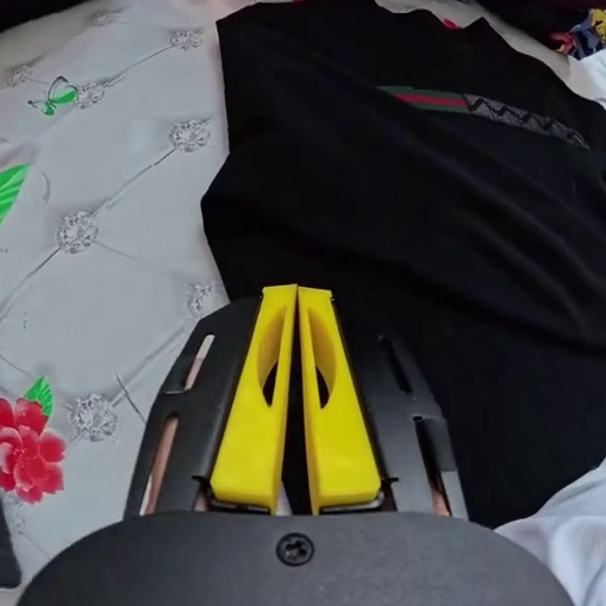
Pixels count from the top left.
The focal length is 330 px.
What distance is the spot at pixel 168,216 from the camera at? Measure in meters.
approx. 0.237 meters

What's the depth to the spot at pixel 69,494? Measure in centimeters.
approx. 18.3 centimeters

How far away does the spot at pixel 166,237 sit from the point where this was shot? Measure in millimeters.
approx. 234 millimeters

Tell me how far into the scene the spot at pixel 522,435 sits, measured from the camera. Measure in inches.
approx. 9.6 inches

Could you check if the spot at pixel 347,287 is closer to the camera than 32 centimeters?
yes

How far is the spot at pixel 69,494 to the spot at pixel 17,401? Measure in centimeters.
approx. 7.9 centimeters

